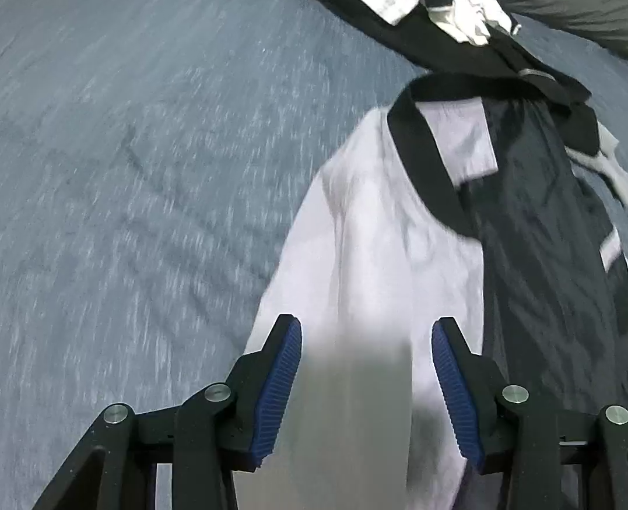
Q: Is it the blue bed at pixel 101,151 or point 162,456 that's farther from the camera? Reply in plain English.
A: The blue bed at pixel 101,151, I'd say.
Q: Is it point 175,105 or point 490,61 that's farther from the camera? Reply in plain English.
A: Point 490,61, I'd say.
Q: Is it point 196,139 or point 305,270 that's farther from the camera? Reply in plain English.
A: Point 196,139, I'd say.
Q: What is the true 3D distance from point 490,61 to the blue bed at pixel 101,151 in inches? Reply in plain English.
A: About 20.2 inches.
Q: What is the Euclidean distance between point 162,456 and point 175,105 in inches? Reply in plain English.
A: I'd say 13.7 inches.
Q: Estimate the distance from the camera to point 70,200. Give it in inches. Reply in plain English.
A: Estimated at 10.9 inches.
Q: How far is point 233,146 from where the picture was taken in inches? Reply in plain English.
A: It's 12.6 inches away.
Q: Taking depth into account, what's the distance between point 196,139 and point 305,270 in inches? Reply in plain English.
A: 7.0 inches or so.
